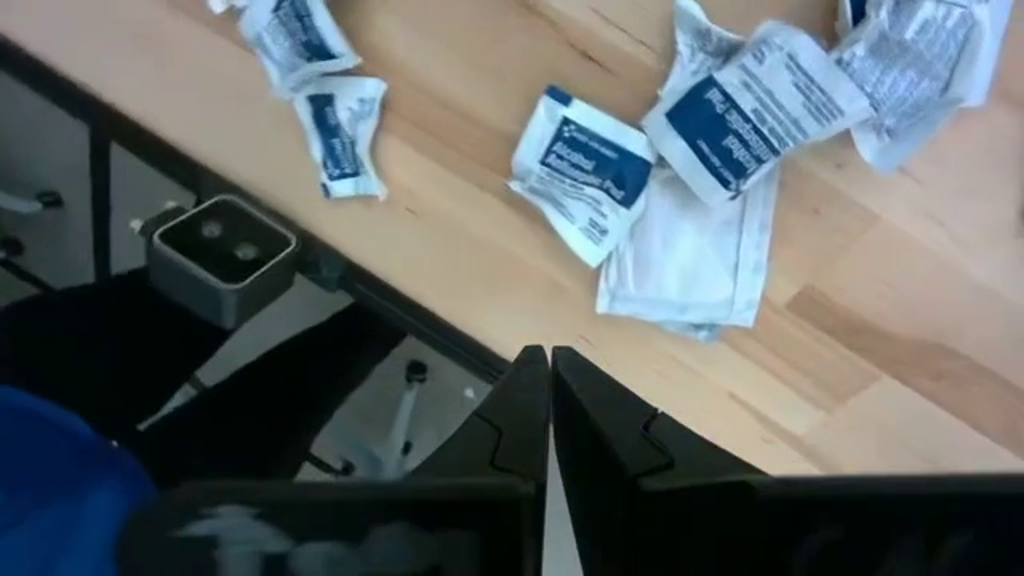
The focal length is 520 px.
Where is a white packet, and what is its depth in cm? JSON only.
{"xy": [584, 157], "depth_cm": 17.9}
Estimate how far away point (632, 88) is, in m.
0.171
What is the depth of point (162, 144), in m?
0.249
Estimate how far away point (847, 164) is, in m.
0.163
